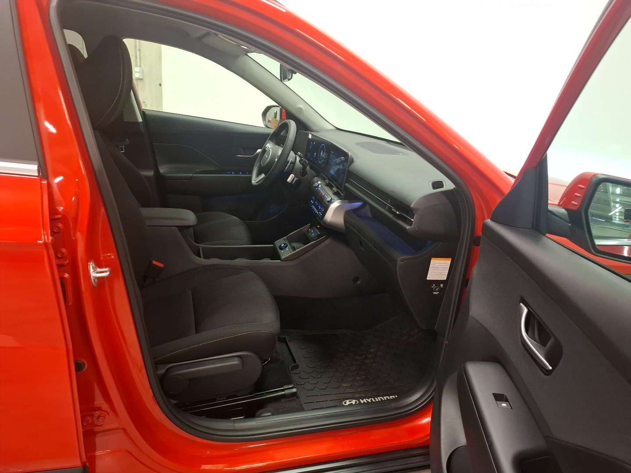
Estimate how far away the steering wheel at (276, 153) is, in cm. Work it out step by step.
Edges: (291, 120), (260, 186)
Physical size ≈ 35.7 cm
Size in the image = √((291 - 260)² + (186 - 120)²) = 73 px
Focal length ≈ 420 px
Distance = focal length · physical size / size in the image = 420 · 35.7 / 73 = 205.4 cm
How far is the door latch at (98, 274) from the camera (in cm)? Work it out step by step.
Edges: (93, 260), (93, 286)
Physical size ≈ 5.2 cm
Size in the image = 286 - 260 = 26 px
Distance = focal length · physical size / size in the image = 420 · 5.2 / 26 = 84.0 cm
